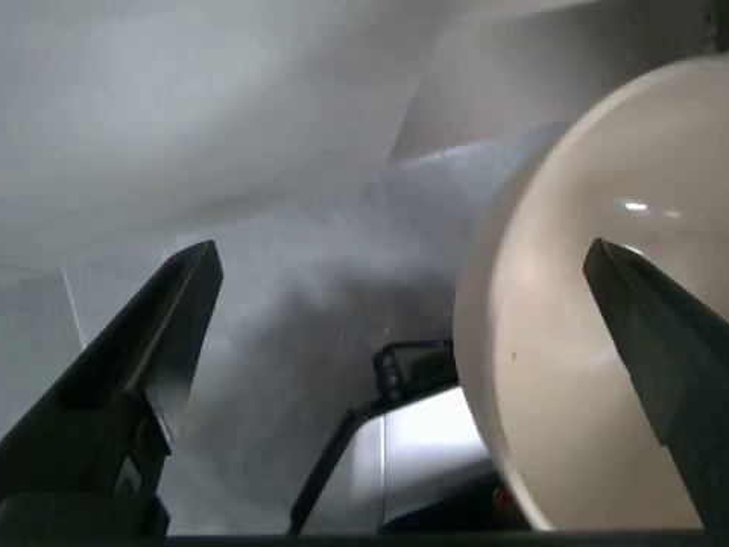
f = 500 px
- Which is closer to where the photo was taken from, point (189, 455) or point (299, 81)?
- Looks like point (299, 81).
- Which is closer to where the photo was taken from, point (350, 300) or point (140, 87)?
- Looks like point (140, 87).
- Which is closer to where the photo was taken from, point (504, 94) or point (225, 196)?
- Looks like point (225, 196).
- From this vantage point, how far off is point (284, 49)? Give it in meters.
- Its depth is about 0.251m.
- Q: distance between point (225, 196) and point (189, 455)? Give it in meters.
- 0.399m or so.
